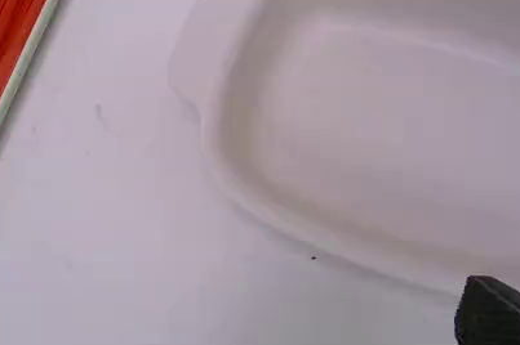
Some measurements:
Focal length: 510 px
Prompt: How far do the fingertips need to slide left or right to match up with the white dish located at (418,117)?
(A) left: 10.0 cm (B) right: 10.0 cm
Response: (B) right: 10.0 cm

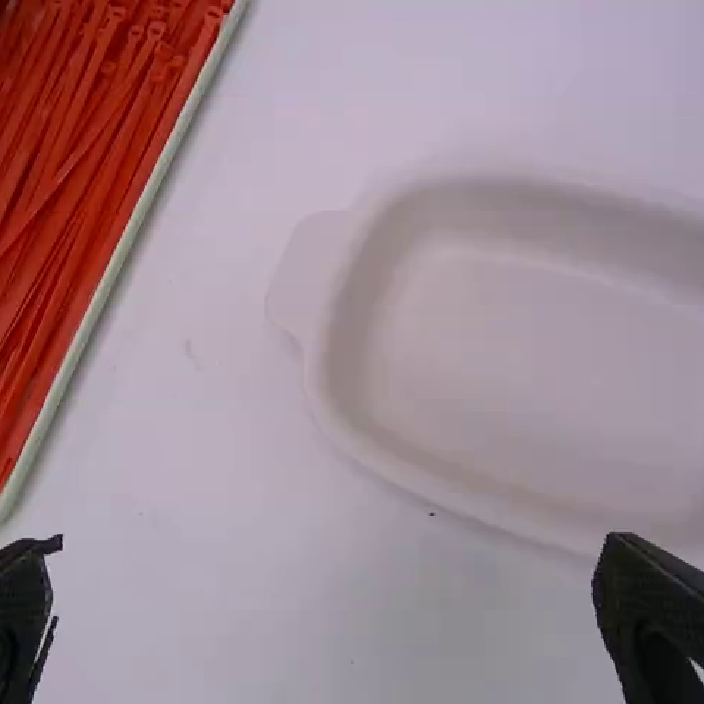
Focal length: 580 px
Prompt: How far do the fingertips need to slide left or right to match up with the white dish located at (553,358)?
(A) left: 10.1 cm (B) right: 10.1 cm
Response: (B) right: 10.1 cm

